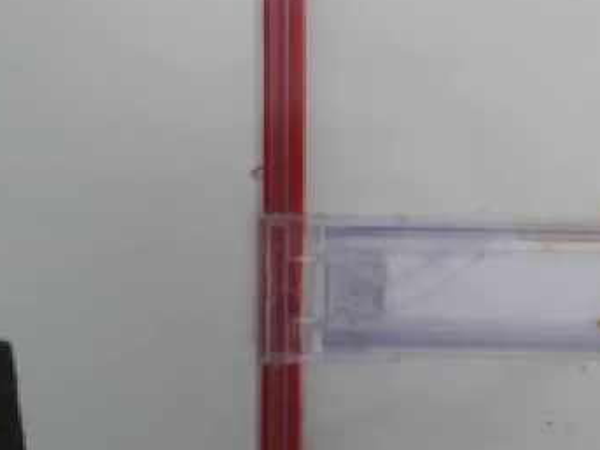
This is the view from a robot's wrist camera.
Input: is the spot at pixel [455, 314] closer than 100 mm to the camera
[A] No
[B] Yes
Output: A
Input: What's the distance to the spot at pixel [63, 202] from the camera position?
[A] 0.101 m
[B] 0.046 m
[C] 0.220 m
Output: C
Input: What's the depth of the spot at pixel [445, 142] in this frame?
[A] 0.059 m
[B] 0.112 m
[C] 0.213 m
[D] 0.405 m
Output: C
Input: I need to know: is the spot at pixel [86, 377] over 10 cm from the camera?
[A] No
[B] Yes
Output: B
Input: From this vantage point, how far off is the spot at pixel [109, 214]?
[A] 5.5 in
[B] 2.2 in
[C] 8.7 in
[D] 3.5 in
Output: C
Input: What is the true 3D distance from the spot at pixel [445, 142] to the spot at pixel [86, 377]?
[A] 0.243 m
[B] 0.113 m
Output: B
